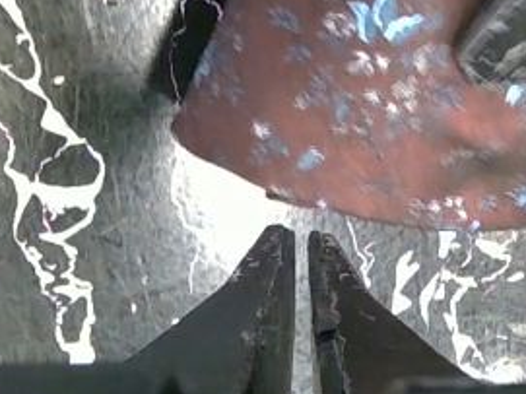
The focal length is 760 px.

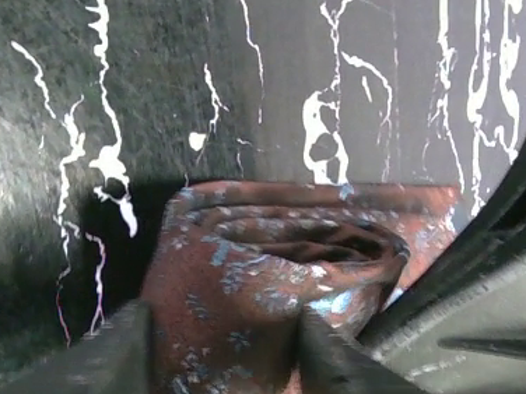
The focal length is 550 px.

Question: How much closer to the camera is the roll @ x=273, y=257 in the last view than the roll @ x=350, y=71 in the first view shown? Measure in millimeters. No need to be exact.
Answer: 29 millimeters

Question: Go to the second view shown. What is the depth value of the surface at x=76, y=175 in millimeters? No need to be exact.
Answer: approx. 144 millimeters

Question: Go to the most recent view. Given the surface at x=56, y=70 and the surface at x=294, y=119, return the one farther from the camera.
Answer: the surface at x=294, y=119

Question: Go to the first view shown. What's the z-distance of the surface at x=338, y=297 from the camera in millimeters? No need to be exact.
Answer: approx. 107 millimeters

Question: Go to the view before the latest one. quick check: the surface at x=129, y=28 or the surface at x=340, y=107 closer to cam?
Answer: the surface at x=340, y=107

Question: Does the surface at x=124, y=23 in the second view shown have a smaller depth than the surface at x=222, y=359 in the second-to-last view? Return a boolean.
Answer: false

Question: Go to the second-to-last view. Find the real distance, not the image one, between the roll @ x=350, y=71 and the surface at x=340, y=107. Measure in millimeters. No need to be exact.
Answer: approx. 9 millimeters

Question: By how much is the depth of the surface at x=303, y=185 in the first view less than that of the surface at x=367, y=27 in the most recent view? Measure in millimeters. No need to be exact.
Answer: 53 millimeters

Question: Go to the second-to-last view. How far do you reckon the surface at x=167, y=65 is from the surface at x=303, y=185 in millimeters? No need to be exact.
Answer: approx. 64 millimeters

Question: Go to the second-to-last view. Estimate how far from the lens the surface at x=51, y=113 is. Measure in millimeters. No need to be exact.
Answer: approx. 211 millimeters

